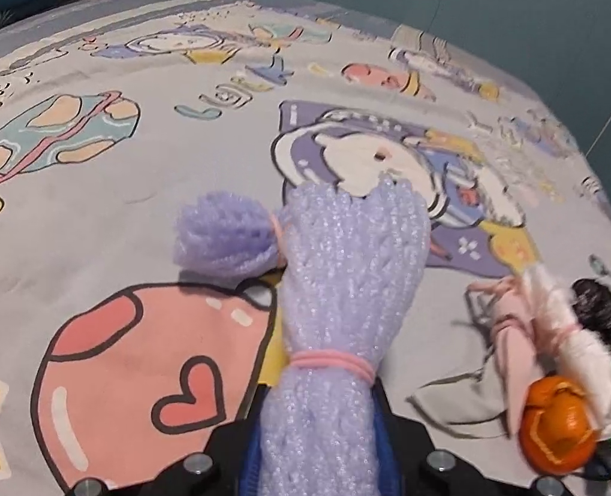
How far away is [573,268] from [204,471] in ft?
1.276

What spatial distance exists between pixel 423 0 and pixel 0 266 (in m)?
1.592

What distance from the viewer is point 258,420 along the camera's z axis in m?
0.090

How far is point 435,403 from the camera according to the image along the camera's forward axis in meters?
0.173

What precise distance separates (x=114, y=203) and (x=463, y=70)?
2.853ft

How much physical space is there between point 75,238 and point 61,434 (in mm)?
130

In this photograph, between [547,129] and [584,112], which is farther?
[584,112]

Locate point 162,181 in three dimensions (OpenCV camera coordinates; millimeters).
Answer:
(-109, -53, 266)

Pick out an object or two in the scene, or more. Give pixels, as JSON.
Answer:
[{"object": "purple foam net", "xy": [334, 327]}]

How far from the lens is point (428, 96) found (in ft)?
1.795

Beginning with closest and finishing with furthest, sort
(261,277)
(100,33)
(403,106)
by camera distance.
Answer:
(261,277) < (403,106) < (100,33)

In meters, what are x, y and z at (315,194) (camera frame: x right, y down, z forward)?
(0.004, -0.021, 0.145)

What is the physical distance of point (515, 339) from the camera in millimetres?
189

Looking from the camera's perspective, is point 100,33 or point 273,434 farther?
point 100,33

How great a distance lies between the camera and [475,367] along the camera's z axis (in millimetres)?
202

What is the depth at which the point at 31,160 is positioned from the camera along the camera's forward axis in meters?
0.256

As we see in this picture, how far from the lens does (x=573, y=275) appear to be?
30.3cm

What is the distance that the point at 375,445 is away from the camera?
82 mm
